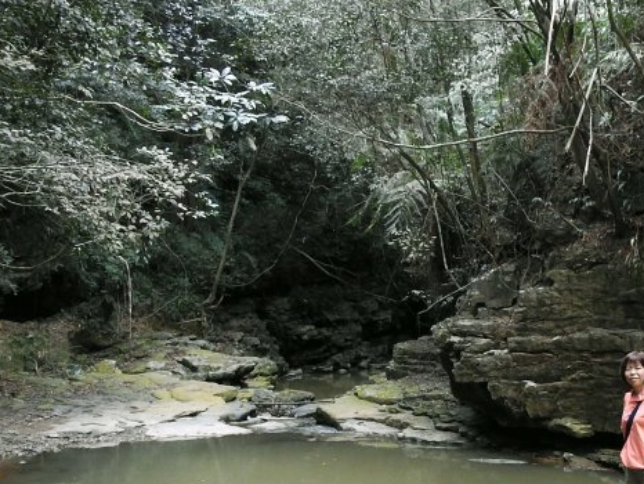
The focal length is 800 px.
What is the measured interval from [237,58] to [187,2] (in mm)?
1541

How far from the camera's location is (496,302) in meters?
13.1

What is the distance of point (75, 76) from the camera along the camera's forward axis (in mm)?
10021

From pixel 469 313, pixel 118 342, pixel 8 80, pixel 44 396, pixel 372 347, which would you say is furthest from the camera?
pixel 372 347

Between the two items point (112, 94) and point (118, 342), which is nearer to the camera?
point (112, 94)

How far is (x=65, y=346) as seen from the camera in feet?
64.5

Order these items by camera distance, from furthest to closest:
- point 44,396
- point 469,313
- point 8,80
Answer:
1. point 44,396
2. point 469,313
3. point 8,80

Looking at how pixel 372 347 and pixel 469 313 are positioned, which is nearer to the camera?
pixel 469 313

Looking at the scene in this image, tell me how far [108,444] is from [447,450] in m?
5.20

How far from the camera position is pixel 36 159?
8823 mm

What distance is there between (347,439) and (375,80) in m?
7.63

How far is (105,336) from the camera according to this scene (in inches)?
793

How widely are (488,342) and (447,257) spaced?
5010mm

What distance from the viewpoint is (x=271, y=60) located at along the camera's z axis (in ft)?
64.5

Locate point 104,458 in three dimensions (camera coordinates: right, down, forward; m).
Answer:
(-3.02, 3.11, 12.23)

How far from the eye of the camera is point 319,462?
11.6 metres

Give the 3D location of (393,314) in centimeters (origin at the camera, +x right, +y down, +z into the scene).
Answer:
(218, 218, 2405)

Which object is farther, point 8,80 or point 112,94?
point 112,94

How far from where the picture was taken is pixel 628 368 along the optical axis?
5257 millimetres

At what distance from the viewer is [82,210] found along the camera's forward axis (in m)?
8.47

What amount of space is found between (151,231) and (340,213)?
15.8 meters

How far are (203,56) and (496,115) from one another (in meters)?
7.16

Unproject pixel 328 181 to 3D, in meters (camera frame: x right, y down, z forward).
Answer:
(0.27, -1.74, 23.89)
